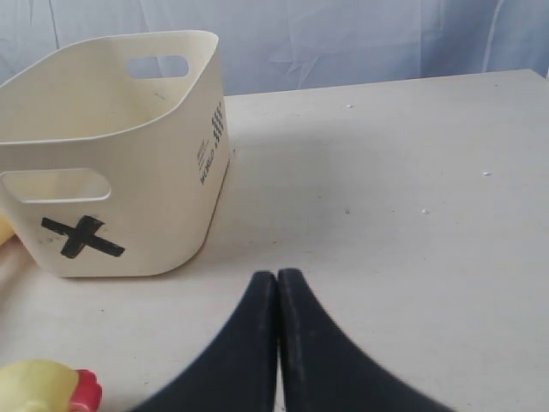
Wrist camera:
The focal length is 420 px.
With the spot at pixel <174, 266> set to zero depth, the spot at pixel <330, 166> sits at 12.1cm.
From the camera's viewpoint, the farther of the spot at pixel <256, 379> and the spot at pixel <264, 197> is the spot at pixel <264, 197>.
The spot at pixel <238, 184> has a depth from the camera of 47.0cm.
The image puts the spot at pixel <260, 16> at a depth of 69.1cm.
The distance from the camera to the spot at pixel <489, 174> comes out to 44.7cm.
